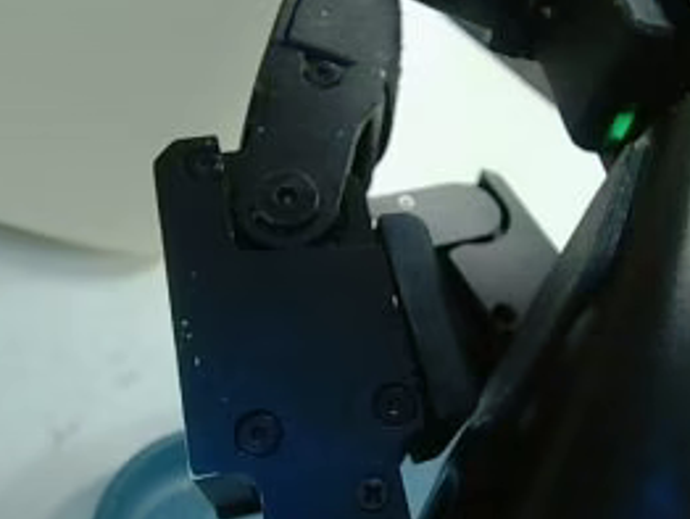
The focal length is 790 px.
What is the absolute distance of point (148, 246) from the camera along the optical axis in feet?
0.786

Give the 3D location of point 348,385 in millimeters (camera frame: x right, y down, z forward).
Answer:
(0, 12, 75)

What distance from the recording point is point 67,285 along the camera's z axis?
23.1 cm

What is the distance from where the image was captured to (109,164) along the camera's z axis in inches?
8.60

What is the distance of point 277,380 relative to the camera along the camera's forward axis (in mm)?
76

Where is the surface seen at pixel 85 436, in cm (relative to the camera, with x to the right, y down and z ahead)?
(-6.2, 4.3, 20.0)

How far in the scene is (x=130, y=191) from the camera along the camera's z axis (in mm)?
226

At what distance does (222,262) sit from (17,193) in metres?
0.159

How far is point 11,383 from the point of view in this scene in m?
0.200

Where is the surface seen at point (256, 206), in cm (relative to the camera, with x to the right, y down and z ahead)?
(-0.9, -0.5, 8.1)

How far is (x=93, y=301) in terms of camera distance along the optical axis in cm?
23.2

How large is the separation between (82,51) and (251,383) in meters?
0.146

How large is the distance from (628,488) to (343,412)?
3.0 centimetres

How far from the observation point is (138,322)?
0.770ft

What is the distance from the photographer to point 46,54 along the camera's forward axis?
0.197 m
